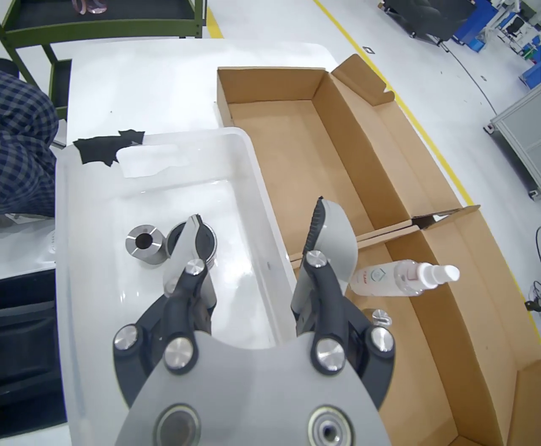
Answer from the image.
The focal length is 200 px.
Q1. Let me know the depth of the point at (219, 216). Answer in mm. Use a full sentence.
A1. The camera sees the point at (219, 216) at a depth of 302 millimetres.

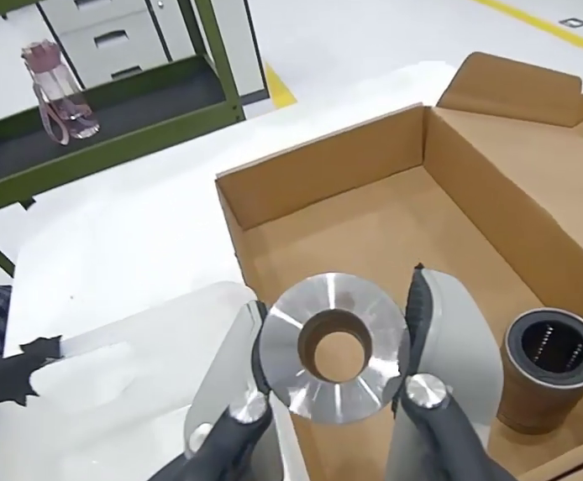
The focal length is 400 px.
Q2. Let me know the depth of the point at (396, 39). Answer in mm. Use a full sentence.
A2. The camera sees the point at (396, 39) at a depth of 2209 millimetres.

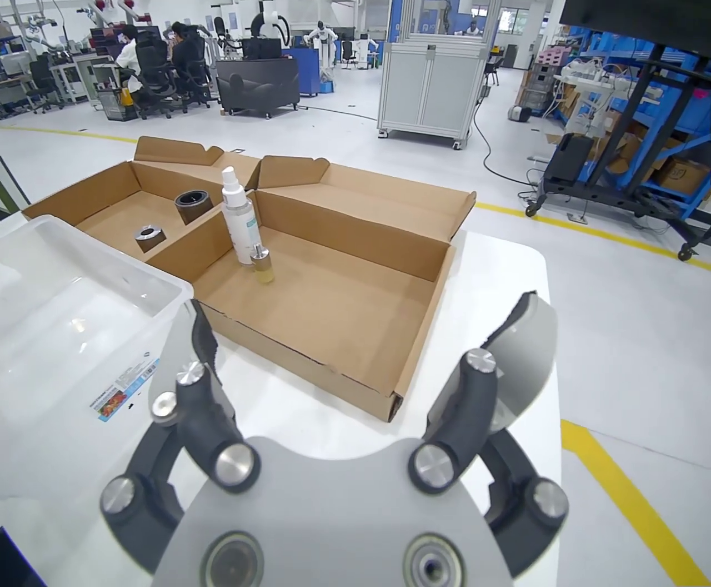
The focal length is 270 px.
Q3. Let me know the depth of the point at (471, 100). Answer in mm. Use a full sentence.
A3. The camera sees the point at (471, 100) at a depth of 2368 millimetres.

